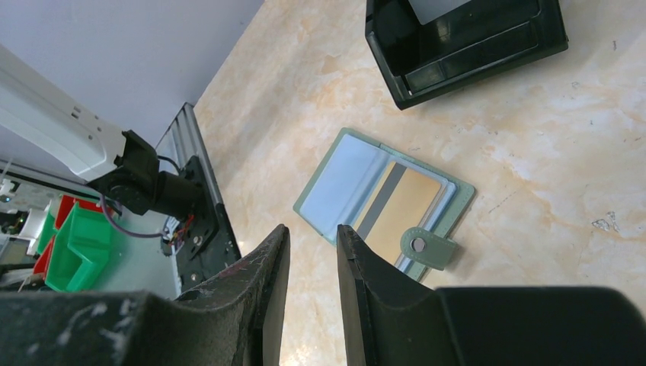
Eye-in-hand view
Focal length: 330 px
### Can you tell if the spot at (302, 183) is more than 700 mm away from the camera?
No.

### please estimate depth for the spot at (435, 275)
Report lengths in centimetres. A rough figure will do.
24 cm.

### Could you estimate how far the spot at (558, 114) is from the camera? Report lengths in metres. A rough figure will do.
0.22 m.

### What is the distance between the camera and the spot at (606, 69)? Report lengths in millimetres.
208 mm.

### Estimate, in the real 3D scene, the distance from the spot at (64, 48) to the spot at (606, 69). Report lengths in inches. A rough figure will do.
30 in.

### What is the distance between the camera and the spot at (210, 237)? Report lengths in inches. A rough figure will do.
18 in.

